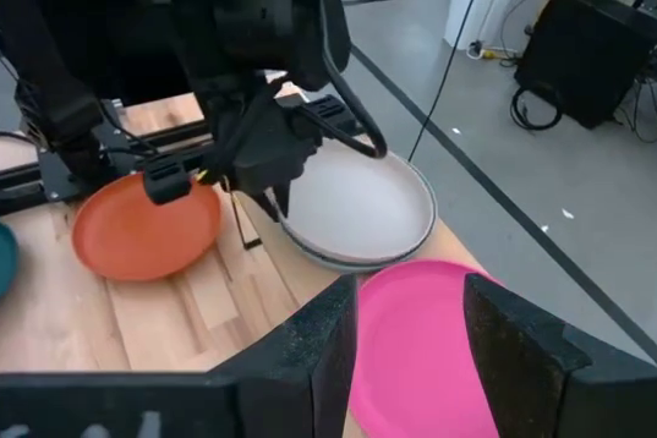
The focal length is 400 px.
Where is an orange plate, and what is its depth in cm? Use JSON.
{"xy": [140, 240], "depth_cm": 57.2}
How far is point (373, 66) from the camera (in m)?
2.53
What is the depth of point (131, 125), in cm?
72.2
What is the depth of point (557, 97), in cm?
233.8
